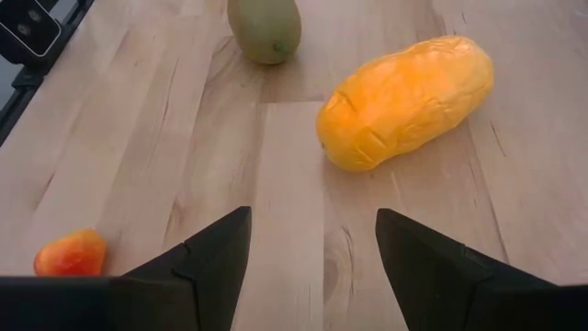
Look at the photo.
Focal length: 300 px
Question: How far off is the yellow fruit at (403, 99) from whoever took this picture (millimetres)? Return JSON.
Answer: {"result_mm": 144}

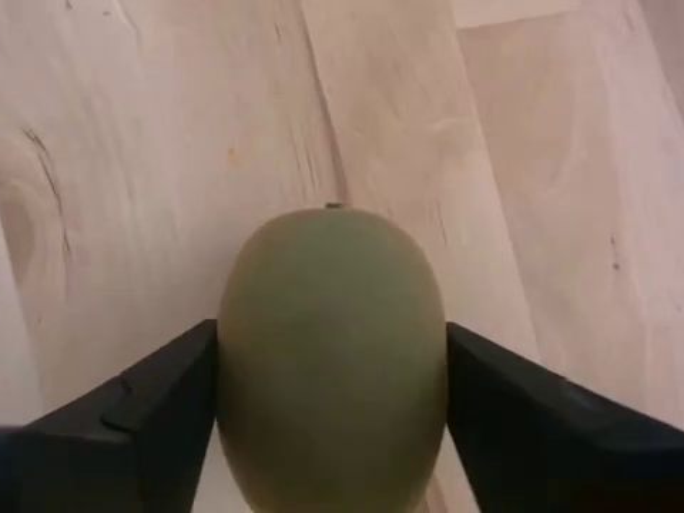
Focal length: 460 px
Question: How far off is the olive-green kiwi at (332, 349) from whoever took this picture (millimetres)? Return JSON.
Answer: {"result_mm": 81}

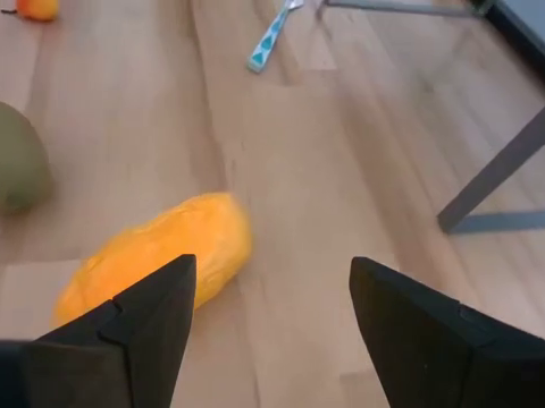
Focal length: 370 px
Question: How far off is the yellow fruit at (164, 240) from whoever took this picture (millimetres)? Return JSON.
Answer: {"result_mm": 175}

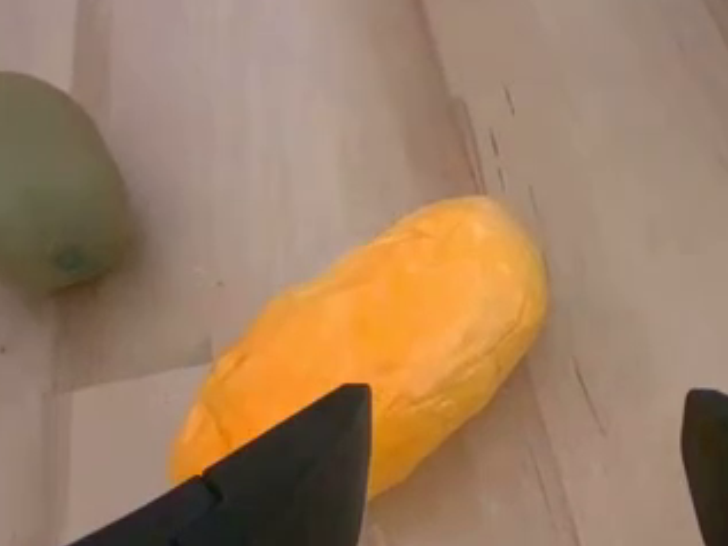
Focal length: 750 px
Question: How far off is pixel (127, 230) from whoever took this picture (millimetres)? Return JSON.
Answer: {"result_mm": 239}

